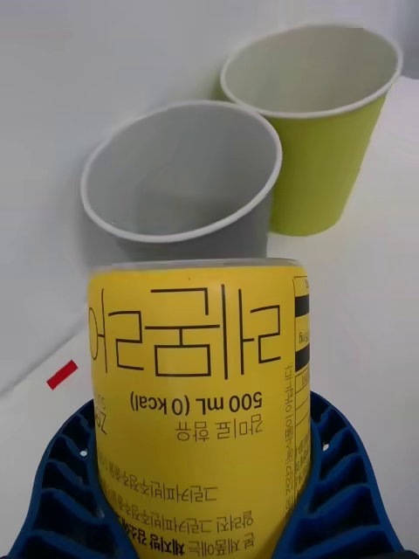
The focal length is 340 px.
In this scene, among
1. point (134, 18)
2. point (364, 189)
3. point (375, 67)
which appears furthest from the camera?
point (364, 189)

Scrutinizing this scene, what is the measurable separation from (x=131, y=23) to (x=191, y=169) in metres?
0.175

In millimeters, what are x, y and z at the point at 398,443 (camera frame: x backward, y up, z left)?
(-372, -177, -208)

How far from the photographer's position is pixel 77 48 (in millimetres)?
322

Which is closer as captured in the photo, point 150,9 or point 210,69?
point 150,9

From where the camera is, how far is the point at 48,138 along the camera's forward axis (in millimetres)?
343

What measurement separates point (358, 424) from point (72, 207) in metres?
0.416

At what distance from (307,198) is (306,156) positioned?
8.0cm

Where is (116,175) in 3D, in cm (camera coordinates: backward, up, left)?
(-40.8, 12.7, 11.0)

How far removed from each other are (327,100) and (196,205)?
0.832ft

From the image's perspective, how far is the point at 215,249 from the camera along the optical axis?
327 millimetres

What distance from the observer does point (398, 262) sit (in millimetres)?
494

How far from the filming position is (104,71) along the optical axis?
35.0cm

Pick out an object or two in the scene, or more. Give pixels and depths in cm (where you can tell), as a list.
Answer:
- gray bin (187, 215): 52.9 cm
- bottle (201, 367)
- light green bin (322, 182): 43.9 cm

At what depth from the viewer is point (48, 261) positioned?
422 millimetres

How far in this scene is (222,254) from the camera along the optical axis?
0.339m

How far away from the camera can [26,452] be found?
17.22 inches

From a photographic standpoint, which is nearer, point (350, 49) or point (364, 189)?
point (350, 49)
